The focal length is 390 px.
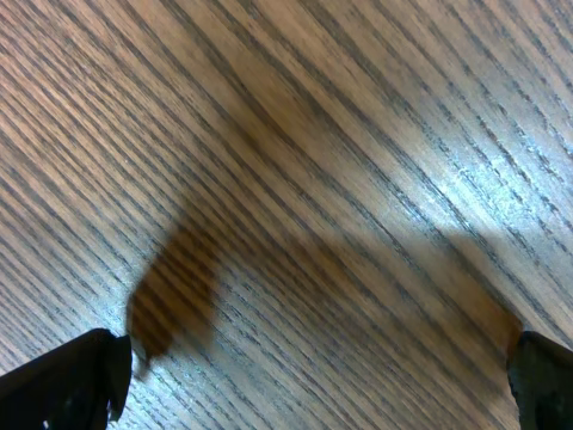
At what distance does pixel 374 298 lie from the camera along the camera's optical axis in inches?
3.75

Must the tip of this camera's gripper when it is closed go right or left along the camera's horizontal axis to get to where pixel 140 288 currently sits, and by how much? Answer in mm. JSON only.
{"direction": "left", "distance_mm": 41}

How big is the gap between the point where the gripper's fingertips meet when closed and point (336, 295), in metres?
0.016

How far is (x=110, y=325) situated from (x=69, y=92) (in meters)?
0.059

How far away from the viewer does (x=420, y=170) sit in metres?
0.088

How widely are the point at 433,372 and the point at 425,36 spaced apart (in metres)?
0.081

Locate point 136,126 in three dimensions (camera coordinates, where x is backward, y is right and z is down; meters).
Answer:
(-0.092, -0.035, -0.021)

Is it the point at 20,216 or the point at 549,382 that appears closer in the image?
the point at 549,382

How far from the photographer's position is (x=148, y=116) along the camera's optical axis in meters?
0.092

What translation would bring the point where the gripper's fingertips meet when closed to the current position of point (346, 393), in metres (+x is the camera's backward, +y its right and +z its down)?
(-0.006, 0.012, 0.013)

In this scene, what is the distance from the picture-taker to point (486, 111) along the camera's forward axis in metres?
0.084

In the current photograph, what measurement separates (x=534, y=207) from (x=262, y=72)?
70 mm

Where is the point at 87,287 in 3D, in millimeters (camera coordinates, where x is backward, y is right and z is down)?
(-102, -51, 19)

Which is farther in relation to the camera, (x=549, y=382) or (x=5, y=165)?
(x=5, y=165)

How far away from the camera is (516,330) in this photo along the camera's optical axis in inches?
3.67

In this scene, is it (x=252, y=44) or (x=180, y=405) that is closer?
(x=252, y=44)

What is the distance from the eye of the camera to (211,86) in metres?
0.089

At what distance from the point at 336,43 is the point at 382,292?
2.32 inches

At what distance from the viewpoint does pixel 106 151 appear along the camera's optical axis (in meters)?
0.094

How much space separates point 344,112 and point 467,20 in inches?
1.27

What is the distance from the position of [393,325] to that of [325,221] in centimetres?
3.2

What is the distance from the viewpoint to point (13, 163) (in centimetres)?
9.8

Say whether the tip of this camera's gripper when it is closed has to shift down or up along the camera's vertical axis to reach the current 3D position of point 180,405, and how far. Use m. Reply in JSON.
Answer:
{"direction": "down", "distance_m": 0.018}

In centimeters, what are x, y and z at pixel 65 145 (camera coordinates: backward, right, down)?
(-9.5, -5.3, -1.7)

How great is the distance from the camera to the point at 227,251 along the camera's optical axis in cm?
9.7
